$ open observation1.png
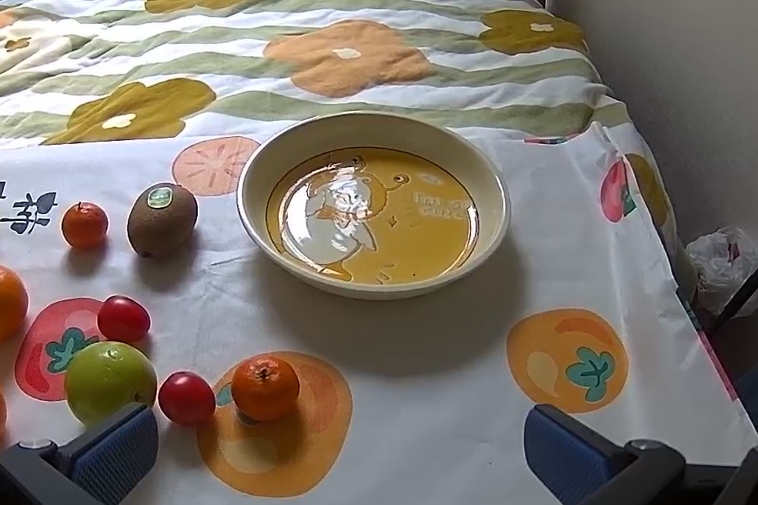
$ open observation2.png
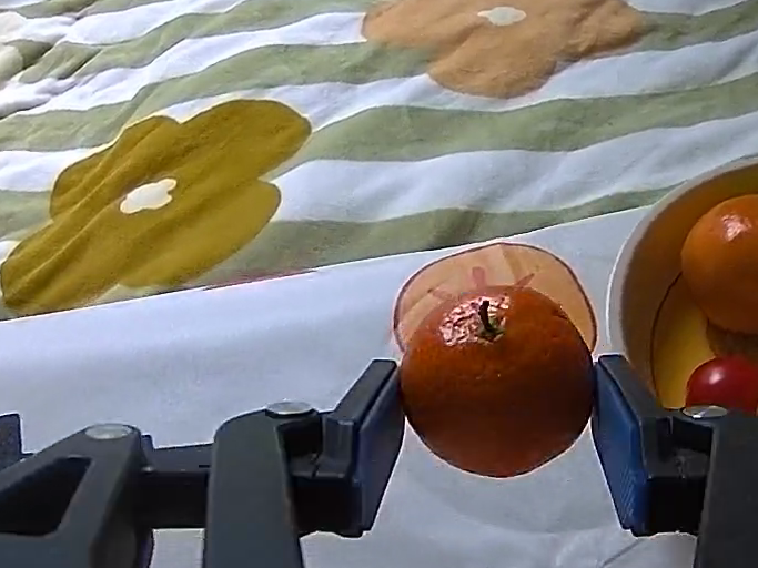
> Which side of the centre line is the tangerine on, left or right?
Right
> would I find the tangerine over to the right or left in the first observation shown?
Left
